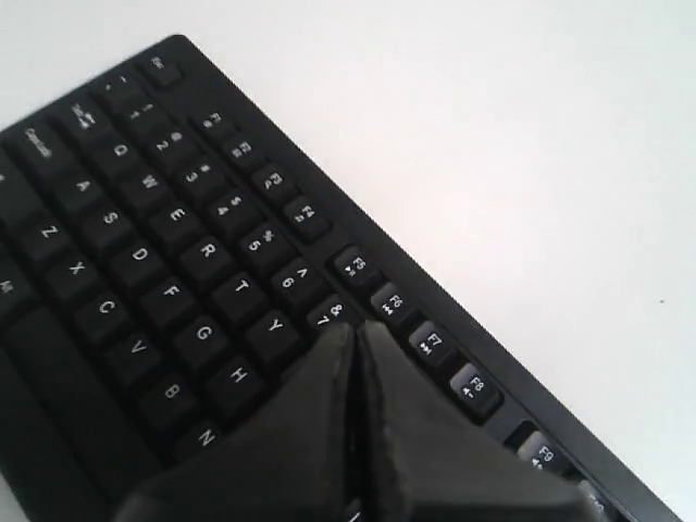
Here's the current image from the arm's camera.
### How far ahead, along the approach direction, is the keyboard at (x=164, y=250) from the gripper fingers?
78 millimeters ahead.

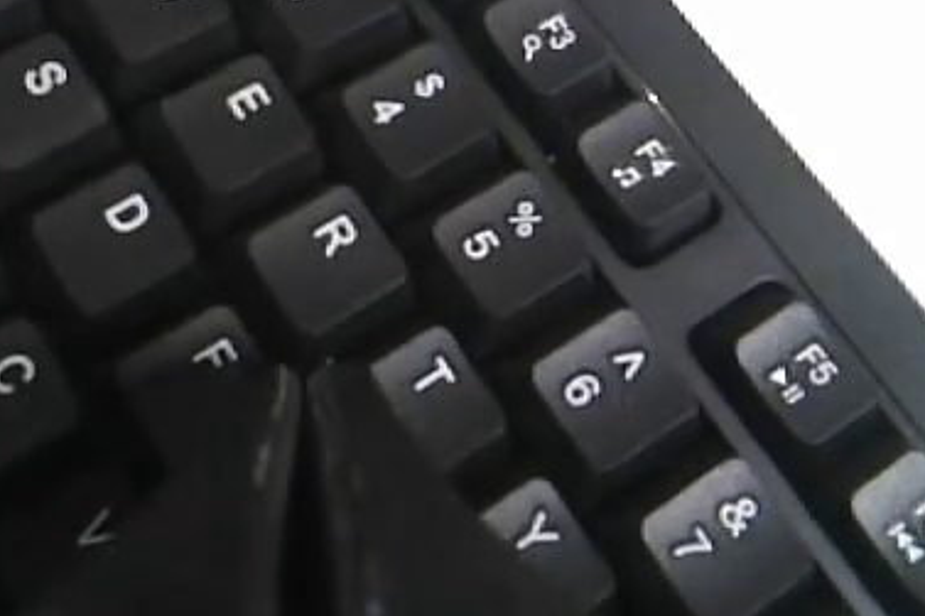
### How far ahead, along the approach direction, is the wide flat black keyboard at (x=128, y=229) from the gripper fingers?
21 millimeters ahead.

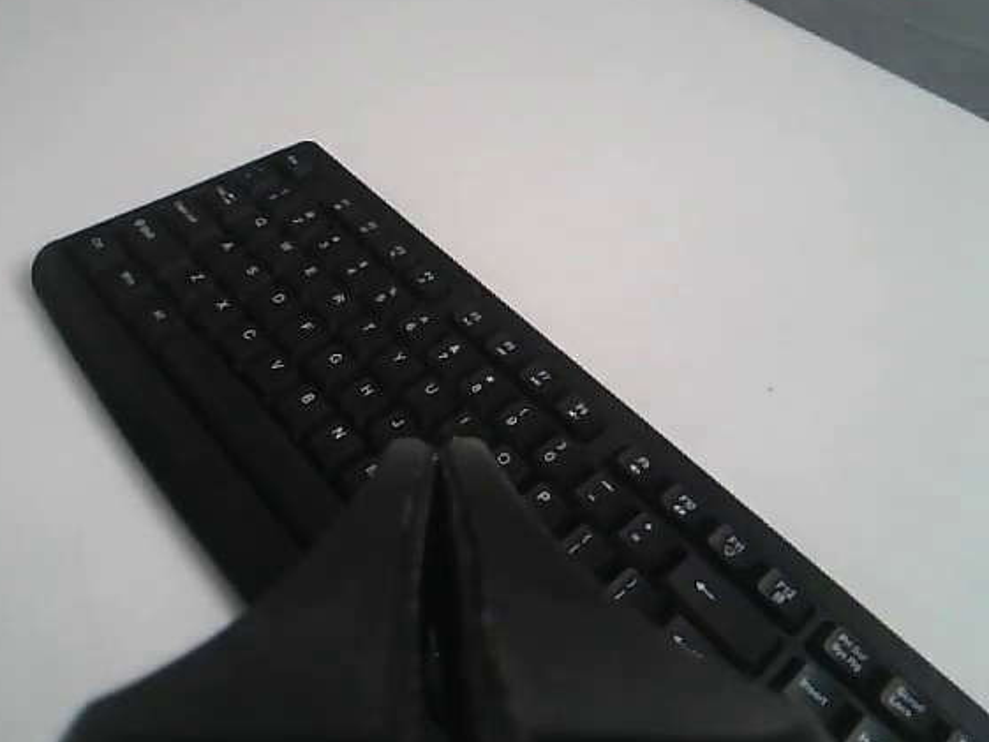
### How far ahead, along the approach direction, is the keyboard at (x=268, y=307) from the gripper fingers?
212 millimeters ahead.

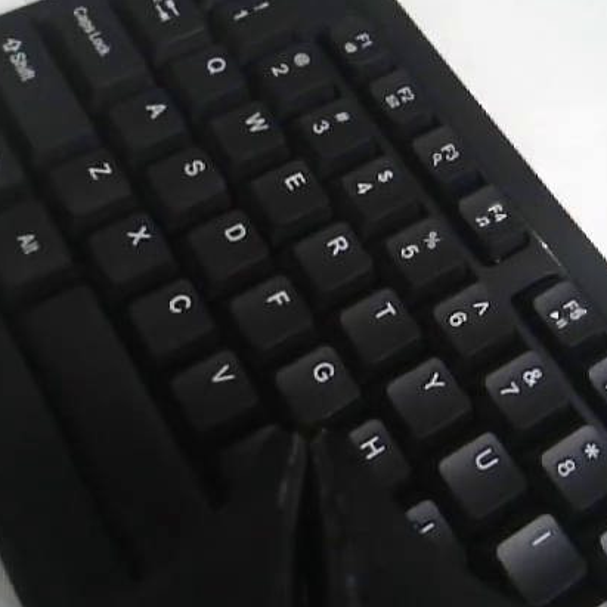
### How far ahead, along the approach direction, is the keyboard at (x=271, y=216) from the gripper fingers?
61 millimeters ahead.

